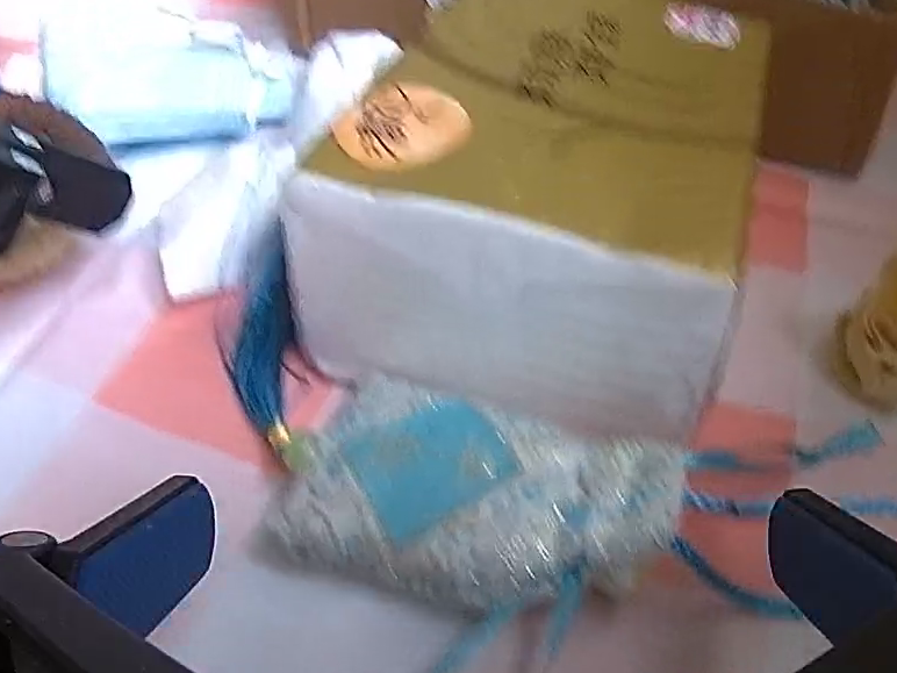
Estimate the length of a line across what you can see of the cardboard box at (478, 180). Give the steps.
Physical size ≈ 9.0 cm
Endpoints: (316, 145), (744, 238)
Apparent size = √((744 − 316)² + (238 − 145)²) = 438 px
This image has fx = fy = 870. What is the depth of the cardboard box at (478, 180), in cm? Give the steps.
Distance from the camera = focal length × physical size ÷ apparent size = 870 × 9.0 ÷ 438 = 17.9 cm
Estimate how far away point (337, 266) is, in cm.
18.2
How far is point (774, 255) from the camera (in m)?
0.254
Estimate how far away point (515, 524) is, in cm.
15.6
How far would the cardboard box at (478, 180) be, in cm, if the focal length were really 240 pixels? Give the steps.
Distance from the camera = focal length × physical size ÷ apparent size = 240 × 9.0 ÷ 438 = 4.9 cm
